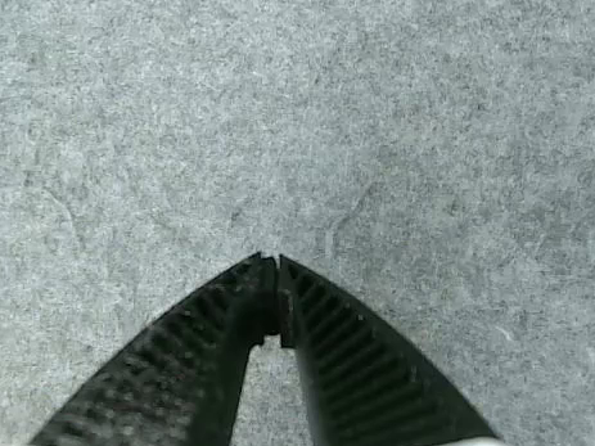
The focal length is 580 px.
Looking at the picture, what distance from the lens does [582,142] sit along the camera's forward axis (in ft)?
0.759

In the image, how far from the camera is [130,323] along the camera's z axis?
0.266m

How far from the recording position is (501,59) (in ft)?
0.788

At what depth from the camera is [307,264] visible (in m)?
0.249

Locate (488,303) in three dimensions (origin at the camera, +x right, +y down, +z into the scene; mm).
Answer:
(76, 32, 234)

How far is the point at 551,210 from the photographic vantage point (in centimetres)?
23.2

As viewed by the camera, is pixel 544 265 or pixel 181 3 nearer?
pixel 544 265

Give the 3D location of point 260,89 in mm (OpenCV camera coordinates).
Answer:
(-17, -60, 261)

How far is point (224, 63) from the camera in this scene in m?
0.266

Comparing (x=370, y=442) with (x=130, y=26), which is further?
(x=130, y=26)

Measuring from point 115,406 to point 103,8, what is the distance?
0.813 ft

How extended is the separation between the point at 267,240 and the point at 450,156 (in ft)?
0.279

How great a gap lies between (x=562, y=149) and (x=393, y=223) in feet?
0.235

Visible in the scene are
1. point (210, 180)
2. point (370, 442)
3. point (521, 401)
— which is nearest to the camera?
point (370, 442)

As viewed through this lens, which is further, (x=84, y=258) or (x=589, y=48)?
(x=84, y=258)

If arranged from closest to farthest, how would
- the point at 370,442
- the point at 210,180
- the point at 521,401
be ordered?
1. the point at 370,442
2. the point at 521,401
3. the point at 210,180

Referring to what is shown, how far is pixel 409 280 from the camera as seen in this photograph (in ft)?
0.790

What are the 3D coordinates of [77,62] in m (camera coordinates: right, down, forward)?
(-0.108, -0.079, 0.284)

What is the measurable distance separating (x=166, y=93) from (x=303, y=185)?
0.080 metres

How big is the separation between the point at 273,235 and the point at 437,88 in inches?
3.69

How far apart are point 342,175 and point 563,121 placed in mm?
90

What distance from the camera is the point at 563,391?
227 millimetres

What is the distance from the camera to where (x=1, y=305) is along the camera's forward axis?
28.1 cm
